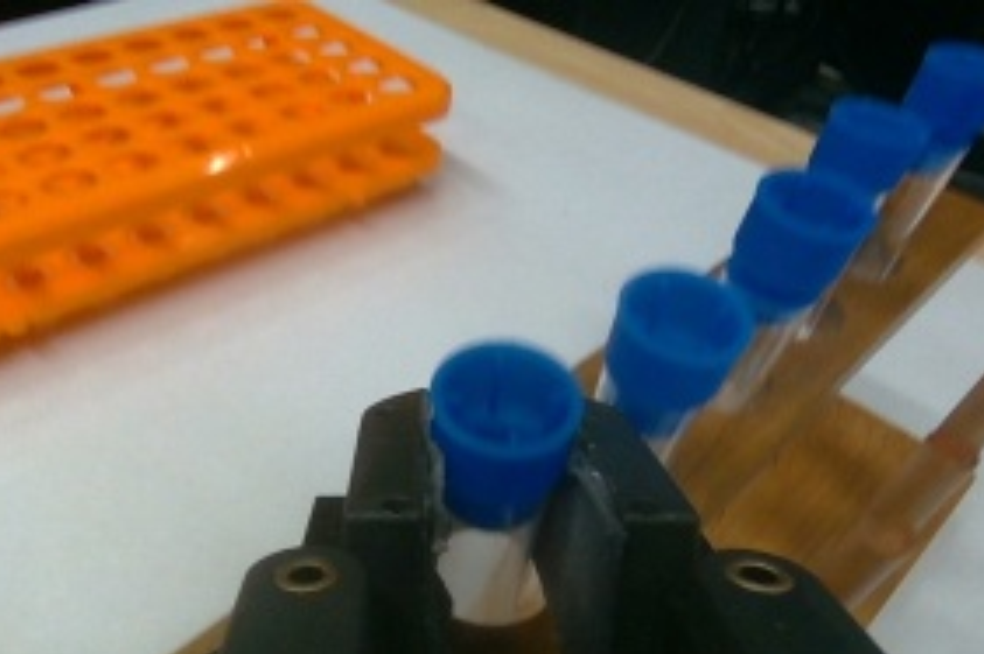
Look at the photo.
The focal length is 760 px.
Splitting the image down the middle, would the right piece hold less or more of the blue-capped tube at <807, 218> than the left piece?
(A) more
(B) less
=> (A) more
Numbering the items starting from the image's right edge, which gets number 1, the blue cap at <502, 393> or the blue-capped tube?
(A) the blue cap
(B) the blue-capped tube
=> (B) the blue-capped tube
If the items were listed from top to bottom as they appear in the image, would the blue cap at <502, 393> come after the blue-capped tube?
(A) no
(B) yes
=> (B) yes
